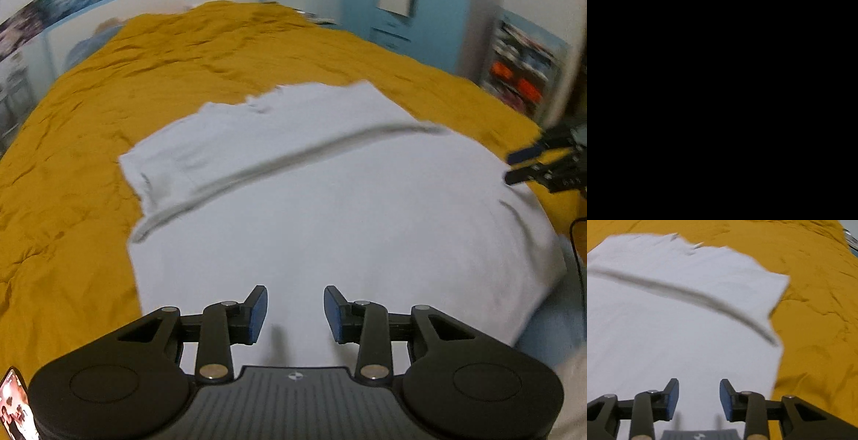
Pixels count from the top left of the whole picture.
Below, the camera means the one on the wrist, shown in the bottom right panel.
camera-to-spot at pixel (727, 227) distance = 26.8 in
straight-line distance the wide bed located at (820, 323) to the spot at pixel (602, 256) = 19.9 in
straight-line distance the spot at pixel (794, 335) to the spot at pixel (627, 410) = 11.3 in
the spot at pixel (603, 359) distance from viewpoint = 8.3 in
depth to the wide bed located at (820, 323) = 14.7 in
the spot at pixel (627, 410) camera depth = 3.2 in
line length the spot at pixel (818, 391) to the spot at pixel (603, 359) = 11.3 in
